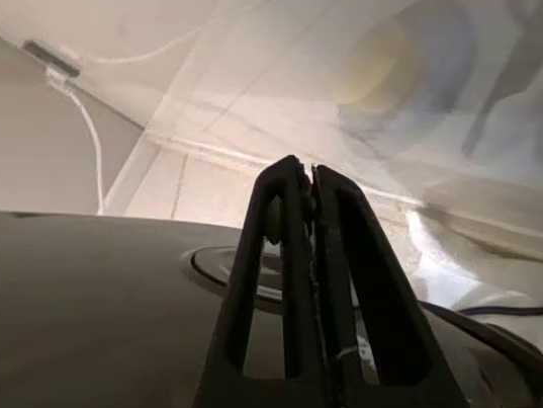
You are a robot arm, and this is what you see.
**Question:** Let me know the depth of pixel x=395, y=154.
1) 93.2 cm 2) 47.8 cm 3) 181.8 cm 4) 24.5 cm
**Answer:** 2

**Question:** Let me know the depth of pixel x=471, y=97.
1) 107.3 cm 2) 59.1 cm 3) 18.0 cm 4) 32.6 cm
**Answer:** 4

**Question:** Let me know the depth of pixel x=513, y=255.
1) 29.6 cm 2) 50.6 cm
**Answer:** 2

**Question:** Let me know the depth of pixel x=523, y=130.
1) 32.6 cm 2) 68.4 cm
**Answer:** 1

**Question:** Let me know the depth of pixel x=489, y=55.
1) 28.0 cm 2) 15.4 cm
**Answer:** 1

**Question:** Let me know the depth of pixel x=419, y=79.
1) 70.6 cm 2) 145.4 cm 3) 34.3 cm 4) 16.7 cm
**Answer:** 3

